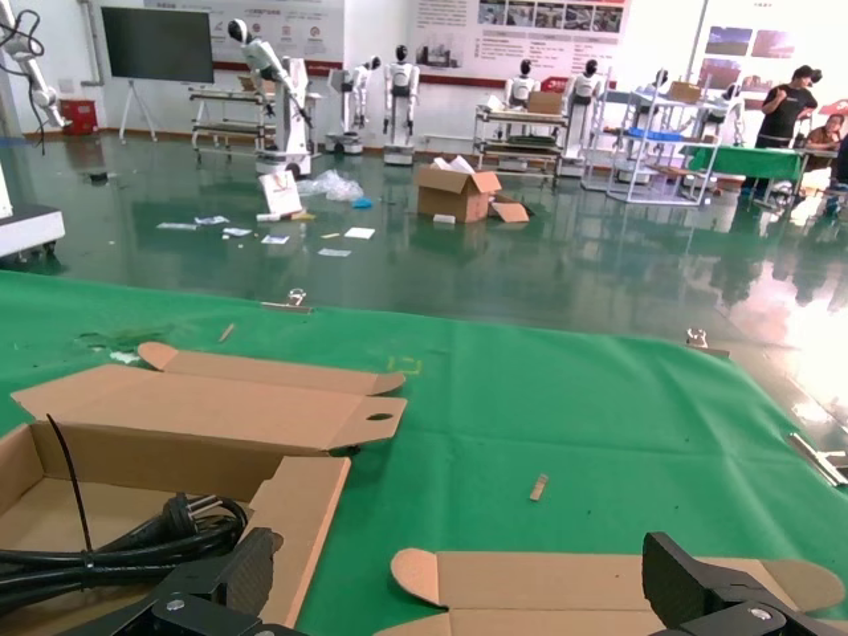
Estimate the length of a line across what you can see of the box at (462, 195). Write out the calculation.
Real size: about 56.3 cm
Edges: (419, 191), (487, 198)
Size in pixels = sqrt((487 - 419)^2 + (198 - 191)^2) = 68 px
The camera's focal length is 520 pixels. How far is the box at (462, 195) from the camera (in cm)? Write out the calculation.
Distance from the camera = focal length * real size / size in pixels = 520 * 56.3 / 68 = 430.5 cm
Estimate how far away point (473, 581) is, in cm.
35.6
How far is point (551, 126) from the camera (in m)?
5.61
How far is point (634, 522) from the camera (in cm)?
42.2
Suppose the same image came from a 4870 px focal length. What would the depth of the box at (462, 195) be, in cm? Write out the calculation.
Distance from the camera = focal length * real size / size in pixels = 4870 * 56.3 / 68 = 4032.1 cm
